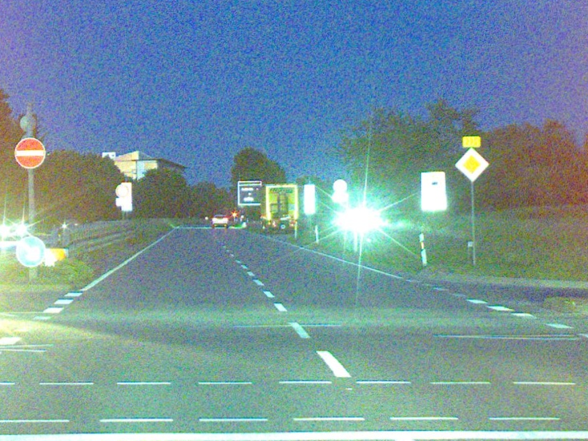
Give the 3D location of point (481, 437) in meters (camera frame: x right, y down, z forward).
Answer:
(1.24, 1.43, 15.32)

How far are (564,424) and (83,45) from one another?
29917 millimetres

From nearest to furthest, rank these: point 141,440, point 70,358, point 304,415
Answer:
1. point 141,440
2. point 304,415
3. point 70,358

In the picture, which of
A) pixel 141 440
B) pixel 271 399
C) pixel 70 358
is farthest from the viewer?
pixel 70 358

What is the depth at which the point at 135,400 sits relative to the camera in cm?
1823

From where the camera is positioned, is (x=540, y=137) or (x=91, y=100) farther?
(x=540, y=137)

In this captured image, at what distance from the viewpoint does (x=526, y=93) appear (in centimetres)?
5634

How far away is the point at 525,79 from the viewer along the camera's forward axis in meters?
56.4

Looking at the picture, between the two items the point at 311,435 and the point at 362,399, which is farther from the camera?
the point at 362,399

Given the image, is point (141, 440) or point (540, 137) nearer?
point (141, 440)

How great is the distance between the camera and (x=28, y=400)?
18135 millimetres

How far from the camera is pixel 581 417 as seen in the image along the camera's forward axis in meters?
17.1

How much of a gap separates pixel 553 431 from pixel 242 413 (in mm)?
2664

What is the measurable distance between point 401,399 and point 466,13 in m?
38.5

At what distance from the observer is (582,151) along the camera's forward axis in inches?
2204

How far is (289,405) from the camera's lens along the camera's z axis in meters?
17.9

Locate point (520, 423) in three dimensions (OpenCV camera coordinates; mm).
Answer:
(1608, 1439, 16486)

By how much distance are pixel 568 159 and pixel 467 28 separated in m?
4.04

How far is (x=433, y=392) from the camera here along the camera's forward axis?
1925 centimetres

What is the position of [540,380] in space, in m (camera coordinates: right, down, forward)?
(2.21, 1.43, 20.80)

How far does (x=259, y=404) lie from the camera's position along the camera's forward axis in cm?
1793

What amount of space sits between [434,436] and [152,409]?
2951 millimetres

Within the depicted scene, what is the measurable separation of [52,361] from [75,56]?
22585 mm
